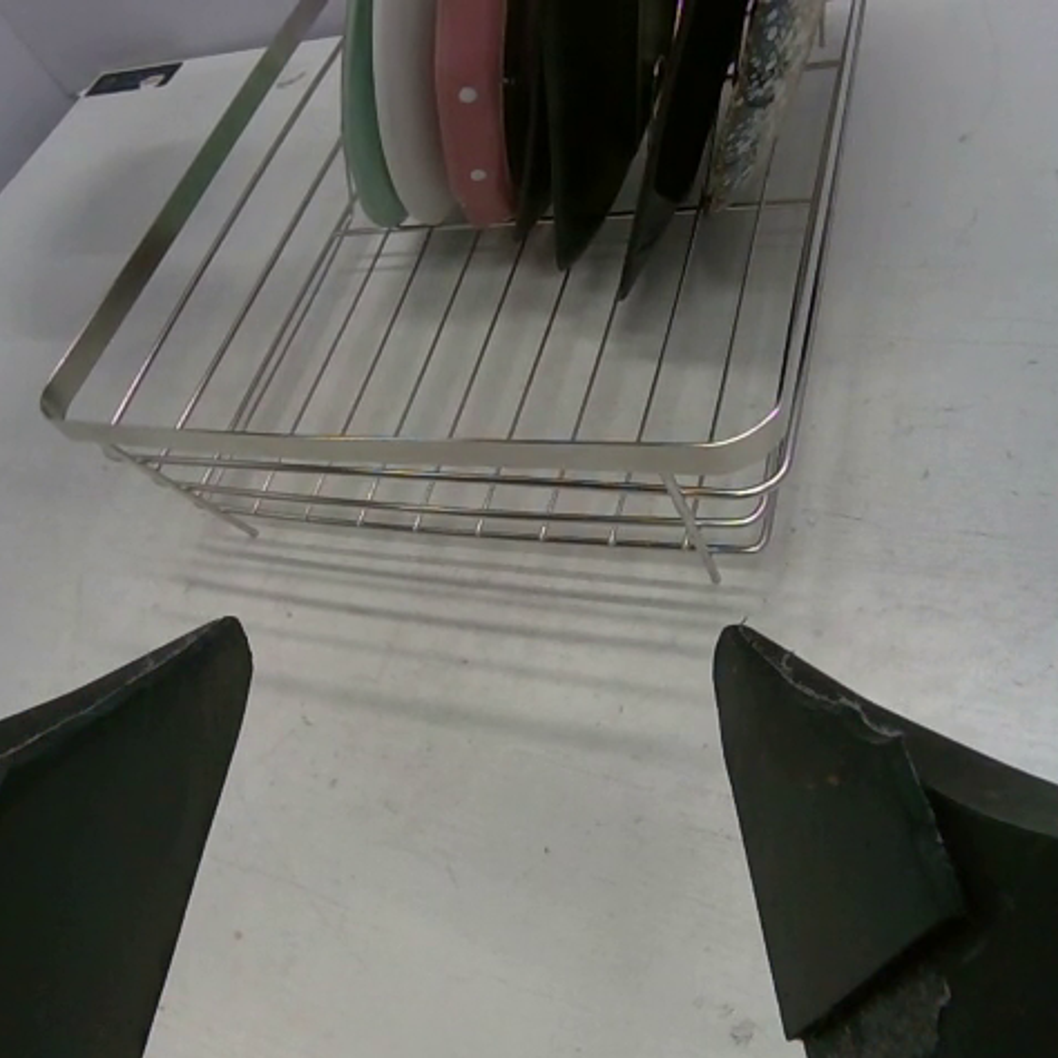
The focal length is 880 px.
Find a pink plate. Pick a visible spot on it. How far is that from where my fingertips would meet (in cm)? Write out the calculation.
Where the fingertips would meet: at (479, 646), depth ≈ 14.9 cm
Pink plate: at (483, 128), depth ≈ 38.1 cm
Forward = object depth - fingertip depth = 38.1 - 14.9 = 23.2 cm
Right of the fingertips ≈ -0.8 cm
Down from the fingertips ≈ -20.1 cm
Straight-line distance = sqrt(forward^2 + right^2 + down^2) = sqrt(23.2^2 + (-0.8)^2 + (-20.1)^2) = 30.7 cm
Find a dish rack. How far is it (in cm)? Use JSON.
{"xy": [300, 362], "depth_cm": 50.4}
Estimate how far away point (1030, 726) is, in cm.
28.3
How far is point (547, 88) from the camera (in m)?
0.335
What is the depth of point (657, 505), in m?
0.374
